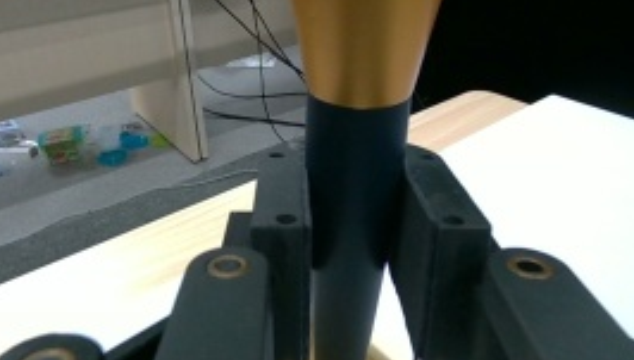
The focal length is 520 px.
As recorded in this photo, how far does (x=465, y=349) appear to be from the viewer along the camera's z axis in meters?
0.081

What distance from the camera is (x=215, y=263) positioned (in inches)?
2.80

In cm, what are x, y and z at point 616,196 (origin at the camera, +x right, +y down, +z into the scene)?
(24.2, 1.3, 42.3)

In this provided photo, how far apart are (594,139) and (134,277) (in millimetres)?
436

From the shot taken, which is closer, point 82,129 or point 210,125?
point 82,129

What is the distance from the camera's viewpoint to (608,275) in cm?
34.8

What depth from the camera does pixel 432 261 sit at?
0.077 metres

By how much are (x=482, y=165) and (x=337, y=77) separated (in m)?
0.425

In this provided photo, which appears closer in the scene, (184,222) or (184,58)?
(184,222)

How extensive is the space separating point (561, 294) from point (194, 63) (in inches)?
64.14

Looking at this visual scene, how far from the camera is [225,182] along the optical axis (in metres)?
1.711

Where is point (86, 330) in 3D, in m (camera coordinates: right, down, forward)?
(-0.138, 0.090, 0.310)

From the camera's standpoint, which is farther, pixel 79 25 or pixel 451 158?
pixel 79 25

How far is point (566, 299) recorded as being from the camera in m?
0.065

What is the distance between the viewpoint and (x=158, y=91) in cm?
180.6

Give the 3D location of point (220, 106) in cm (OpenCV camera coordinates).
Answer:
(-40.9, -31.4, 217.2)

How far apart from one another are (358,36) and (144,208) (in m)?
1.626

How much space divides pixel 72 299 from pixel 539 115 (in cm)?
47.3

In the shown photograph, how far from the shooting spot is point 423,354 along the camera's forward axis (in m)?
0.081

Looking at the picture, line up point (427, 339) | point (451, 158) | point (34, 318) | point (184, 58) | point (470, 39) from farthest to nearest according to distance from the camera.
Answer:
point (184, 58) → point (470, 39) → point (451, 158) → point (34, 318) → point (427, 339)

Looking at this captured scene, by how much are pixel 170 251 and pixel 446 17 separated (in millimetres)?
1065

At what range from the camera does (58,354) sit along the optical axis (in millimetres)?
57

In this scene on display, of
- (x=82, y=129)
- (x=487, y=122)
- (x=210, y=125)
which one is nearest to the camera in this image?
(x=487, y=122)
